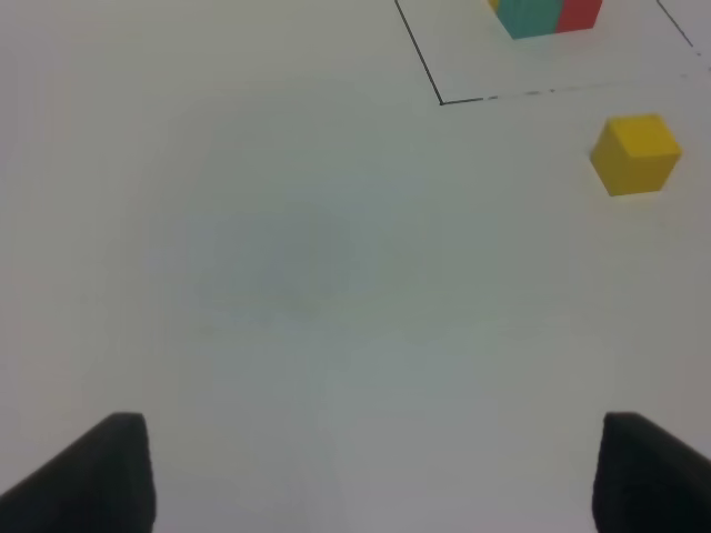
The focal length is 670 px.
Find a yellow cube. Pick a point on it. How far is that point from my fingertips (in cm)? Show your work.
Where the fingertips would meet: pixel (380, 435), depth ≈ 12.4 cm
Yellow cube: pixel (633, 154), depth ≈ 45.9 cm
Forward = object depth - fingertip depth = 45.9 - 12.4 = 33.5 cm
Right of the fingertips ≈ 18.0 cm
Down from the fingertips ≈ -10.9 cm
Distance = √(forward² + right² + down²) = √(33.5² + 18.0² + (-10.9)²) = 39.6 cm
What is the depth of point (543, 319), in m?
0.425
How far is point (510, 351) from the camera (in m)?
0.410
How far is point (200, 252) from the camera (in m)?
0.444
